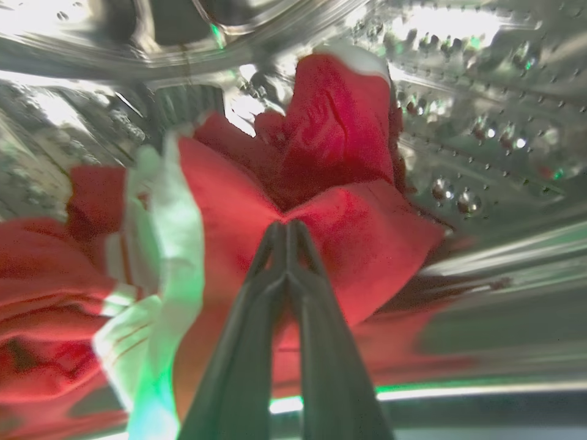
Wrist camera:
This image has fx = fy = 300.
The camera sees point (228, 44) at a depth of 11.9 inches.
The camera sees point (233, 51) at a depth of 12.0 inches.
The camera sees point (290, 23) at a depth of 11.4 inches.
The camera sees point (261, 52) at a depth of 12.0 inches.
